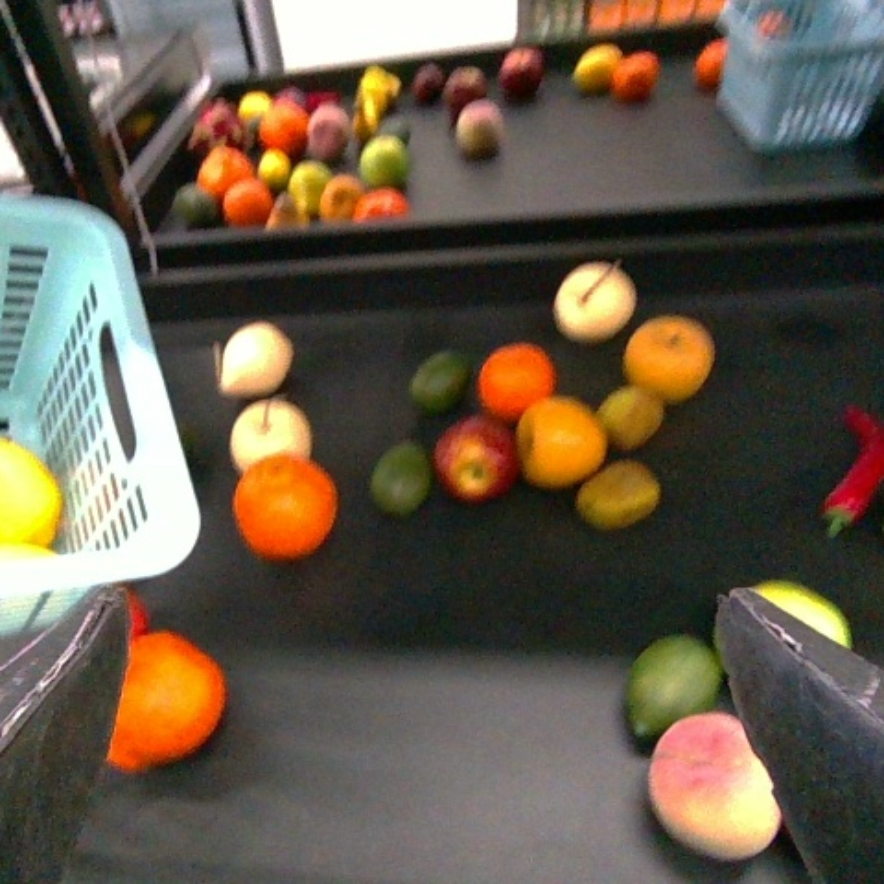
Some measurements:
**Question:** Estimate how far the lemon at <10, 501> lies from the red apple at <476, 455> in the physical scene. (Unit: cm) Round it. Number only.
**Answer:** 39

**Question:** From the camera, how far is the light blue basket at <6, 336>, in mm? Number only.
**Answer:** 608

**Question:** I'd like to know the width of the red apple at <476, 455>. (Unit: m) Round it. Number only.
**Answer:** 0.08

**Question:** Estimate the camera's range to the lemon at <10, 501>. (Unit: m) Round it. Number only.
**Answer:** 0.53

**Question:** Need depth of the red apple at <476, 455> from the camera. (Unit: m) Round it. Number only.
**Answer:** 0.67

